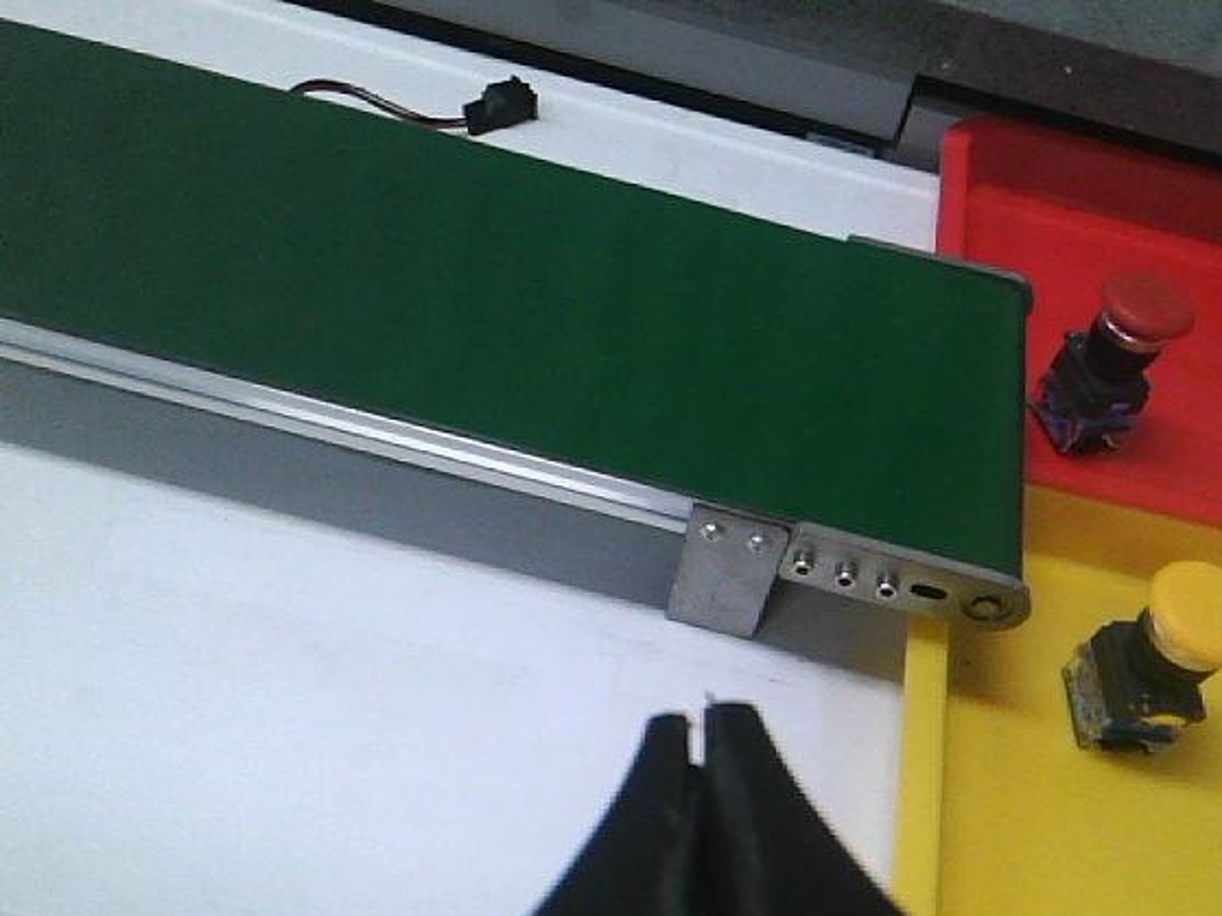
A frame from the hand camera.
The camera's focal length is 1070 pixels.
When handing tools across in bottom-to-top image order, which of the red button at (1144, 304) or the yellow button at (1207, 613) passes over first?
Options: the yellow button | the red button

the yellow button

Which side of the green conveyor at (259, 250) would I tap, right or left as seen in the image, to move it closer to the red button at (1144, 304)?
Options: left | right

left

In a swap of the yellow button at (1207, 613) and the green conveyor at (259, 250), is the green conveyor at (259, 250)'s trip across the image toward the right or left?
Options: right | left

right

